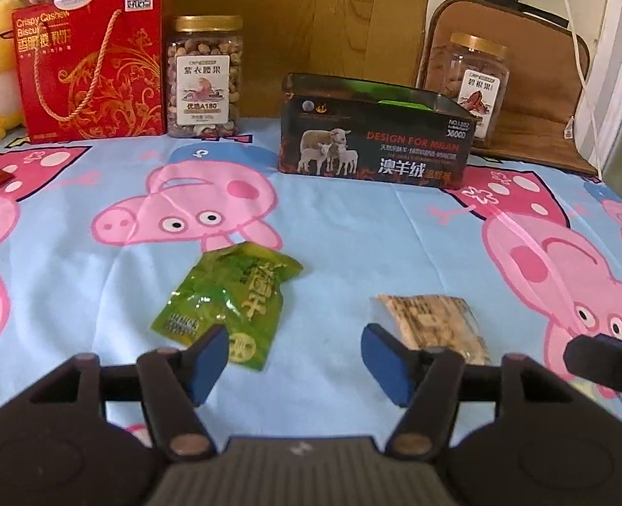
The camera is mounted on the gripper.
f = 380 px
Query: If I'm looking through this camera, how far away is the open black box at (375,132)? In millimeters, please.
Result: 347 mm
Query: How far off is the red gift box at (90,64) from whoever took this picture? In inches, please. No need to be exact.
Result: 14 in
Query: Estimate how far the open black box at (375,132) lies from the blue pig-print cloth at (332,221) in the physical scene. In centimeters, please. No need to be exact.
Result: 11 cm
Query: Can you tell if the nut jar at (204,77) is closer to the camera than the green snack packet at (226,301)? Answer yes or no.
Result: no
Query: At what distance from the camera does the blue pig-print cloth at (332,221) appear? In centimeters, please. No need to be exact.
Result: 31 cm
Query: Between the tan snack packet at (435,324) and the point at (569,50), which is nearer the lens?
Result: the tan snack packet at (435,324)
